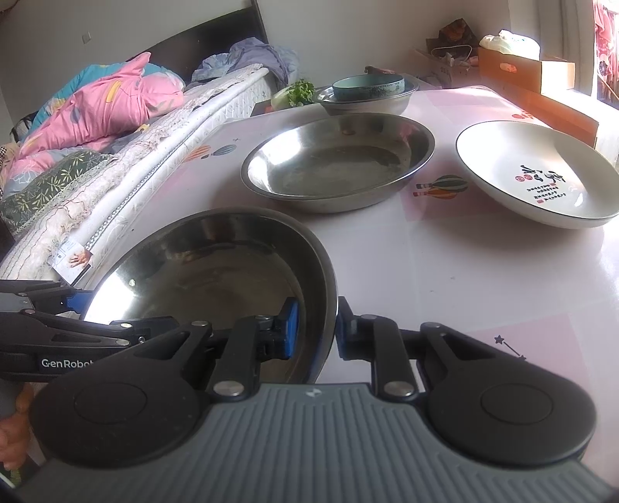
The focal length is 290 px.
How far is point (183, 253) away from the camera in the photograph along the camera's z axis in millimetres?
202

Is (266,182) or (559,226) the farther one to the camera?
(266,182)

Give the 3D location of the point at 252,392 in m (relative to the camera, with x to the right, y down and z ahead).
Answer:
(-0.013, 0.034, 0.056)

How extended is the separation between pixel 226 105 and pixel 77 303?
3.001 feet

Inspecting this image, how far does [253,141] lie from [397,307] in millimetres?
379

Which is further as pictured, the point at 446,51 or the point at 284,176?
the point at 446,51

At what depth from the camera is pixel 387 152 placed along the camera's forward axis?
1.003ft

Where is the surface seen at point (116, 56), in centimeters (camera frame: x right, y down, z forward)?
(-151.5, -139.3, 151.3)

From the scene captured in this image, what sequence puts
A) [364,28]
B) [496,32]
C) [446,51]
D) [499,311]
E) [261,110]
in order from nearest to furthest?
[499,311], [261,110], [496,32], [446,51], [364,28]

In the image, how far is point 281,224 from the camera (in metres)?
0.178

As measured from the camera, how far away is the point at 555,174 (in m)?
0.212

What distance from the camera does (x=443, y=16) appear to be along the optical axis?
130.2 centimetres

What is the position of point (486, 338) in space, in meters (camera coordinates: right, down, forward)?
(0.097, 0.057, 0.134)

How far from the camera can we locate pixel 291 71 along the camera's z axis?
4.614 feet

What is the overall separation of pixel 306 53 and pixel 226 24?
0.568 metres

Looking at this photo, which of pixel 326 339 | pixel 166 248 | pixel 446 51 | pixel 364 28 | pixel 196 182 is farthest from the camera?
pixel 364 28

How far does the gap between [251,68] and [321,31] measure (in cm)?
68.5

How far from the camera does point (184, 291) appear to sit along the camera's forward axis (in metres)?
0.195

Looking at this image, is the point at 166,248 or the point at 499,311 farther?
the point at 166,248

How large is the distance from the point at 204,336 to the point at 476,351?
8.2 centimetres

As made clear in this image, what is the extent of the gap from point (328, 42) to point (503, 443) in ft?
6.475

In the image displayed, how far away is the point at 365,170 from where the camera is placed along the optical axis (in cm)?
29.2

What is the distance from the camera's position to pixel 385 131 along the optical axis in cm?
31.6
